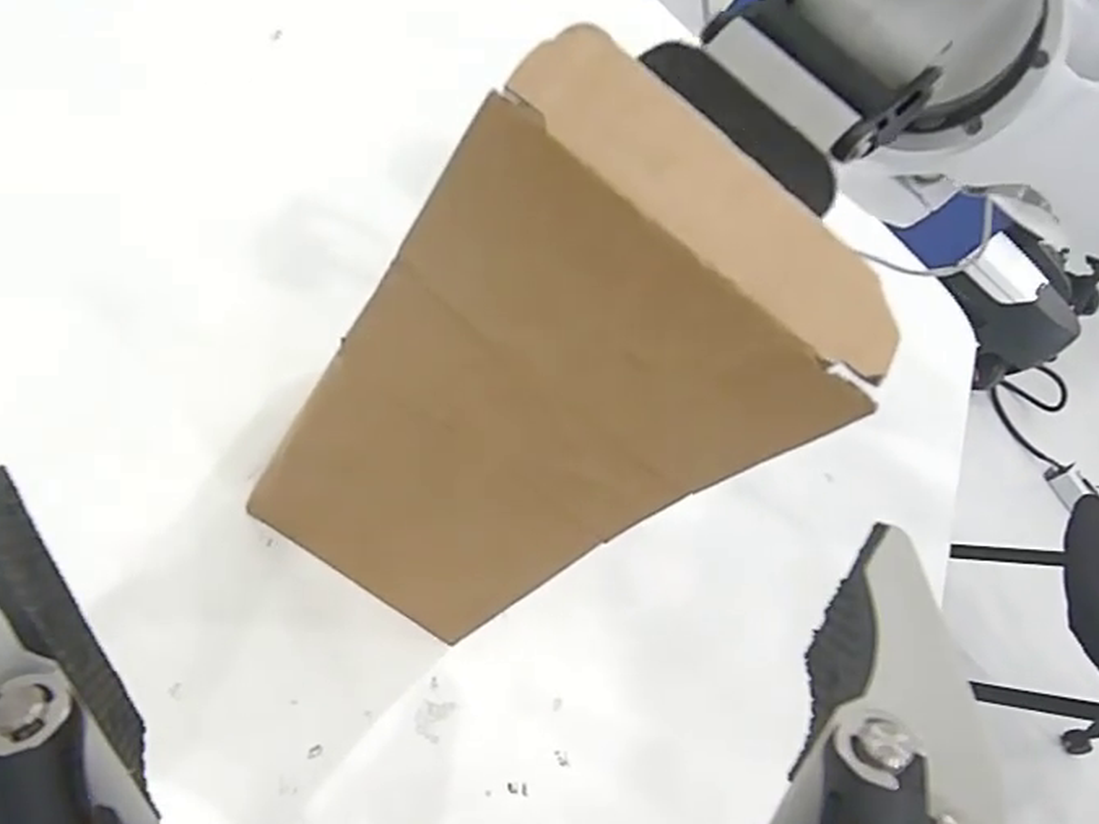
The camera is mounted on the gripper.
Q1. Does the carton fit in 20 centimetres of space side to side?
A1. Yep.

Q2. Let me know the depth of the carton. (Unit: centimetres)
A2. 14.9 centimetres.

